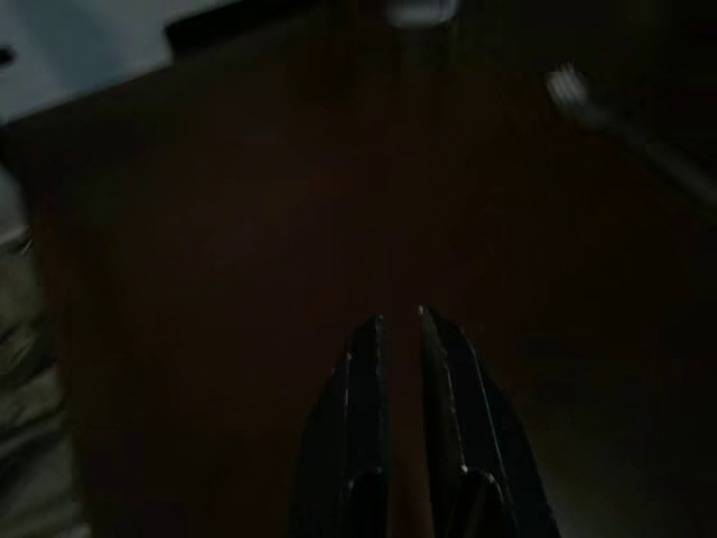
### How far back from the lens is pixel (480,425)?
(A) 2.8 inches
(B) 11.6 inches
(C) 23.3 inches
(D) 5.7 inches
A

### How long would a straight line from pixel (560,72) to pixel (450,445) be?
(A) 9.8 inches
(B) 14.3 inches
B

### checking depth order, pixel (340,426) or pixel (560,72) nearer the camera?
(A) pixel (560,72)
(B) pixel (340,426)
B

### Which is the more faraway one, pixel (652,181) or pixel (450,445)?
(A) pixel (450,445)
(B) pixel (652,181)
B

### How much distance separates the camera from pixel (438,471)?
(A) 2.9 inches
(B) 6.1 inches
A

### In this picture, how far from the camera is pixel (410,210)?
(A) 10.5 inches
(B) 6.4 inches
A

